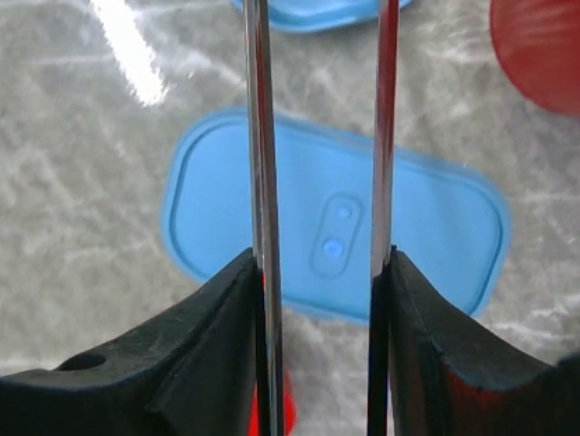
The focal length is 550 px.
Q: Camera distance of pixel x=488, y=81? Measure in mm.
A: Estimated at 277 mm.
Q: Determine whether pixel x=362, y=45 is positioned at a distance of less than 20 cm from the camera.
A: no
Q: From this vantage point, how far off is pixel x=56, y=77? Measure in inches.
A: Roughly 11.5 in.
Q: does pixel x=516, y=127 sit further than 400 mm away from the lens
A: no
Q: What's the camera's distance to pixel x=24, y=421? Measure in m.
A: Approximately 0.048 m.
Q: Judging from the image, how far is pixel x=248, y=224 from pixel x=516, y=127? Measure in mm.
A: Straight line: 153 mm.
